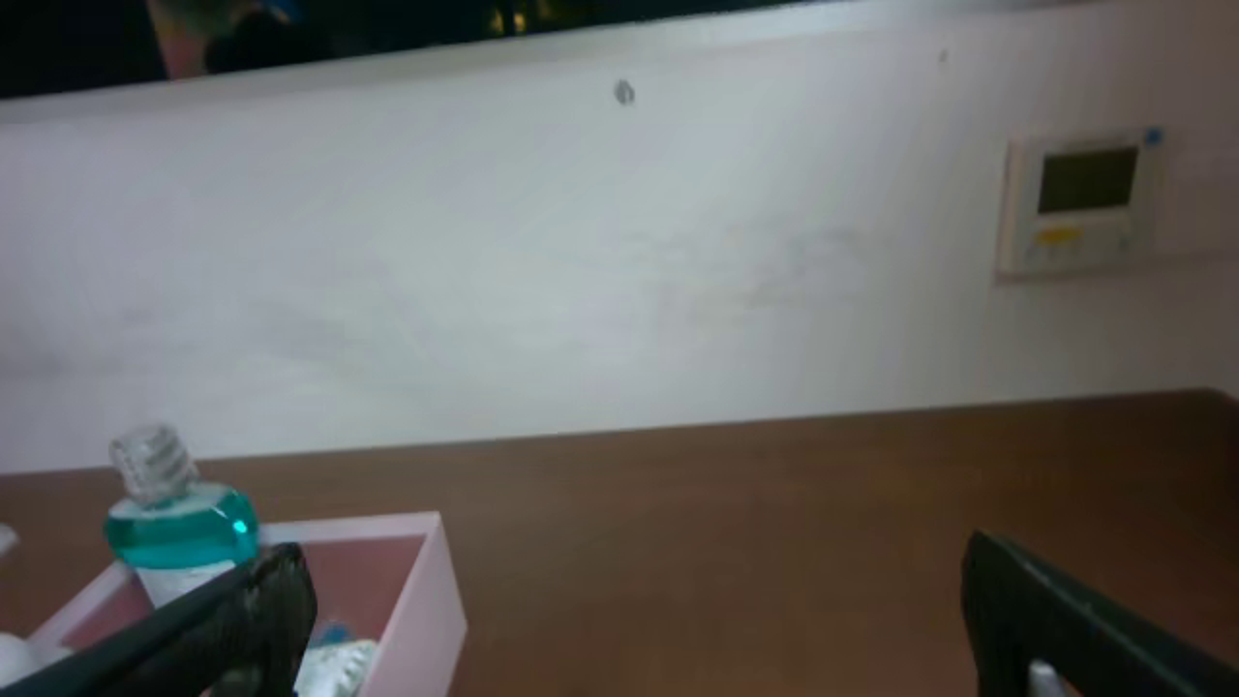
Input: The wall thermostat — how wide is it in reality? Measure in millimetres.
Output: 129
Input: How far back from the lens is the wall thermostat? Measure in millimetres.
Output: 558
